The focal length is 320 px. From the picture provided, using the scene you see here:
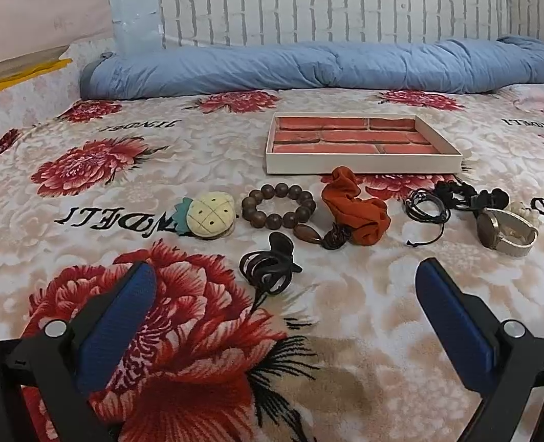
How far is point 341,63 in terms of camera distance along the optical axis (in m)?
0.97

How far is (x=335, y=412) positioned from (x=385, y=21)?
155.3 centimetres

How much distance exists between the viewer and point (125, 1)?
3.807 feet

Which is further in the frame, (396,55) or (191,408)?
(396,55)

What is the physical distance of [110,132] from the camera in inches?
29.19

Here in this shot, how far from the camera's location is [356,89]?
3.296 ft

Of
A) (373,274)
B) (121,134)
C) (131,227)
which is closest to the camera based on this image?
(373,274)

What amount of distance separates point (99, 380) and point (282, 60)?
3.585 ft

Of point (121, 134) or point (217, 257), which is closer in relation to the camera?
point (217, 257)

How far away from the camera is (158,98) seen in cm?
104.4

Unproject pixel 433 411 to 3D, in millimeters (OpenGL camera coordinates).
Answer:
(105, -134, -165)

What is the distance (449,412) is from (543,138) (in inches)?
31.37

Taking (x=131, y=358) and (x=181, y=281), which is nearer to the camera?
(x=131, y=358)

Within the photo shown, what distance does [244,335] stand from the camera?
244 mm

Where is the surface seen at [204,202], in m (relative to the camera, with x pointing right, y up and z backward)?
(-0.077, 0.020, -0.360)

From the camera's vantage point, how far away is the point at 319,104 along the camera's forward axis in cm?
83.9

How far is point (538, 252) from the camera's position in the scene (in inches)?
10.96

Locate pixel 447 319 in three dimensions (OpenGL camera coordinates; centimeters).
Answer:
(5.5, -3.4, -8.7)

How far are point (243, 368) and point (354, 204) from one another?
0.20 m

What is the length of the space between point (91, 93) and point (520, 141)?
1.44m

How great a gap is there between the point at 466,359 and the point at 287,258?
0.734ft

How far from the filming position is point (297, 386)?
202 millimetres

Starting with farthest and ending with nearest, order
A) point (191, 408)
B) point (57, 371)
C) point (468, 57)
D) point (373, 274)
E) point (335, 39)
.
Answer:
point (335, 39) > point (468, 57) > point (373, 274) > point (191, 408) > point (57, 371)
